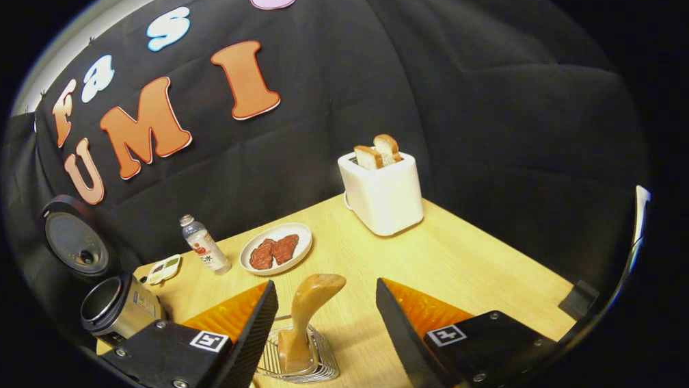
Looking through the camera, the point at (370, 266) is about 39.9 centimeters away.
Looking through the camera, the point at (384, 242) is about 45.4 centimeters away.
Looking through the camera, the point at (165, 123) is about 50.2 centimeters away.
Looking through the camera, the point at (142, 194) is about 55.1 centimeters away.
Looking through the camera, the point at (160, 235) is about 62.8 centimeters away.
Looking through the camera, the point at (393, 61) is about 66.3 centimeters away.
